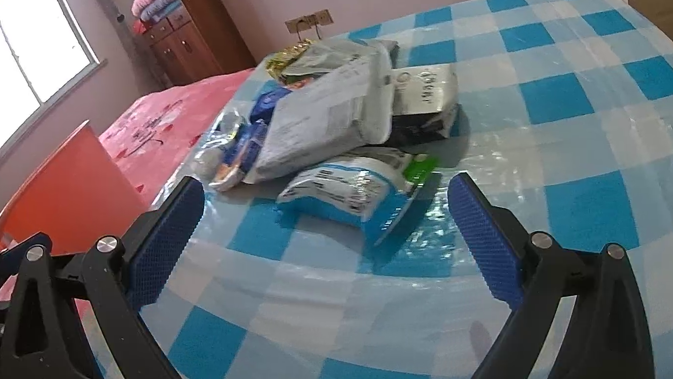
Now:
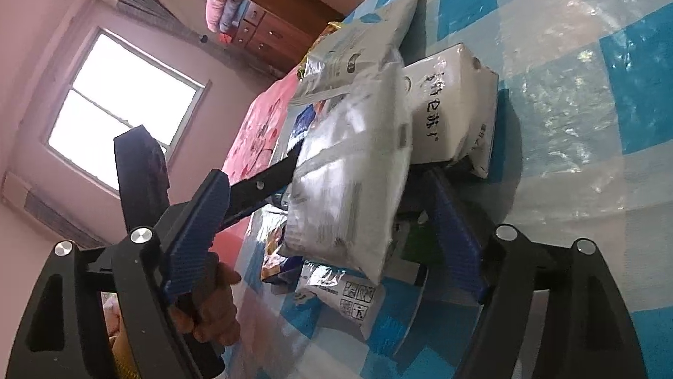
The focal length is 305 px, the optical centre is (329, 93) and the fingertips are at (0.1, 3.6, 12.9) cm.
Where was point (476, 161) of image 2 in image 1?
[446, 122]
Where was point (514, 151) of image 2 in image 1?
[465, 126]
